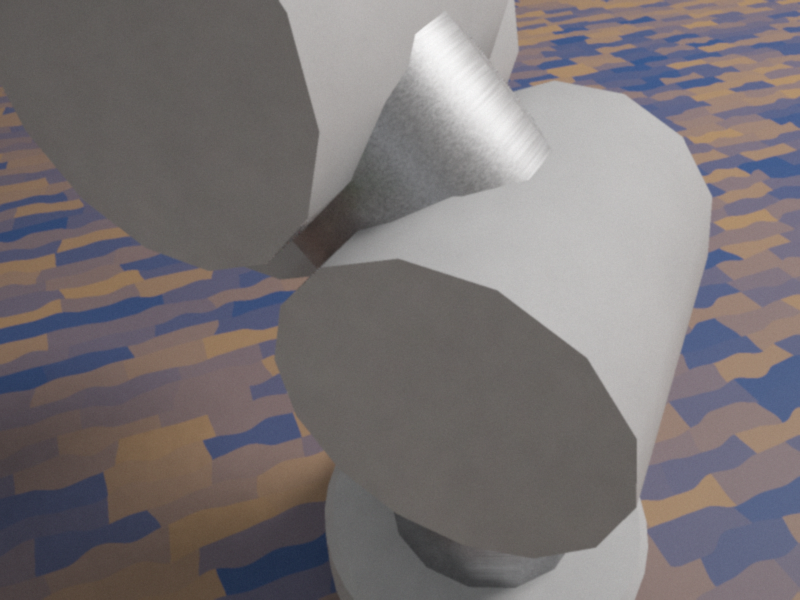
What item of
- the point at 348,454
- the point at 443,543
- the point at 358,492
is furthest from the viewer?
the point at 358,492

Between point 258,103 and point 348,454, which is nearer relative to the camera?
point 258,103

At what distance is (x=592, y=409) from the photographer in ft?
0.500

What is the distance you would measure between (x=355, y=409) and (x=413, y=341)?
0.135 ft

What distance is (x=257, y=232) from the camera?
0.172 m

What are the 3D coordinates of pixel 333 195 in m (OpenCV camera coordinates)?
(-0.017, -0.026, 0.168)

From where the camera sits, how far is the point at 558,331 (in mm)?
145

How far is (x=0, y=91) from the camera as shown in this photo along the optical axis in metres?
0.735

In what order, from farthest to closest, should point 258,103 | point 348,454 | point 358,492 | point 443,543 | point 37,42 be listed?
point 358,492 → point 443,543 → point 348,454 → point 37,42 → point 258,103

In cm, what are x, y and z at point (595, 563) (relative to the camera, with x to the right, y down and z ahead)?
(8.1, 10.9, 27.5)

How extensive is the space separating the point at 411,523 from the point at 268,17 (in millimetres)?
202

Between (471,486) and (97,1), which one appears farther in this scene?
(471,486)

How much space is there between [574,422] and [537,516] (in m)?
0.043

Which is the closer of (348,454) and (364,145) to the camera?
(364,145)

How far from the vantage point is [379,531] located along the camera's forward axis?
286mm

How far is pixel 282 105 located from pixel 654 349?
0.109 m

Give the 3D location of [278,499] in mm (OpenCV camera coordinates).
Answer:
(-62, 102, 338)

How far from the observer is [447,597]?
0.264 meters

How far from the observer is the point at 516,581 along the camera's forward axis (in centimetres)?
26.3

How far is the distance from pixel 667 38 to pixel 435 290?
0.852 m

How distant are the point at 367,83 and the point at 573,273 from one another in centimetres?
6.7

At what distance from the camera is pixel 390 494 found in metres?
0.218

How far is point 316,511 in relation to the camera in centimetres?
33.3
